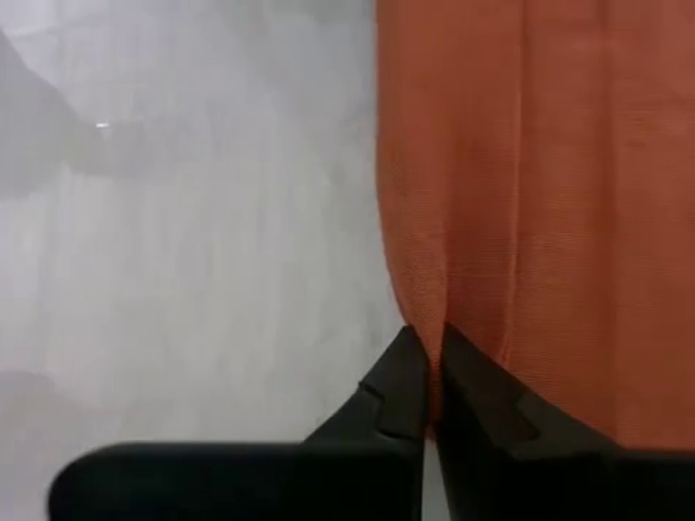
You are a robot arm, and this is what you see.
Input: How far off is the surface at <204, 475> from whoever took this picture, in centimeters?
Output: 3.6 centimeters.
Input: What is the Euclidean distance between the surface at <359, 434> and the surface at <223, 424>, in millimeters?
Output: 59 millimeters.
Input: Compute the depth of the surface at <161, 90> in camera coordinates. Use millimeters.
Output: 139 millimeters.
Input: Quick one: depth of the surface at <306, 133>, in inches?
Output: 4.9 inches.
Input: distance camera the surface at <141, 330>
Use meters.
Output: 0.120 meters.
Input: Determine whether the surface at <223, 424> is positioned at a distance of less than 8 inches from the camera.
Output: Yep.
